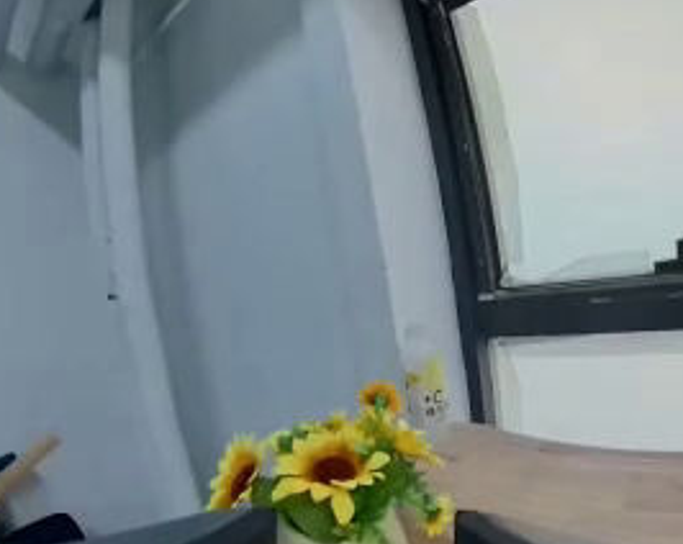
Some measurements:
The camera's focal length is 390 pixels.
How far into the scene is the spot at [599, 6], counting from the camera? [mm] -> 645
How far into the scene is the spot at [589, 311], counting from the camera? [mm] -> 689
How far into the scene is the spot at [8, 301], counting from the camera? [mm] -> 1044
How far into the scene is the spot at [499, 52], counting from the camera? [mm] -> 808
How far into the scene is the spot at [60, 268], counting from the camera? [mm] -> 1182
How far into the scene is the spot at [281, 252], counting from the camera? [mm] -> 834
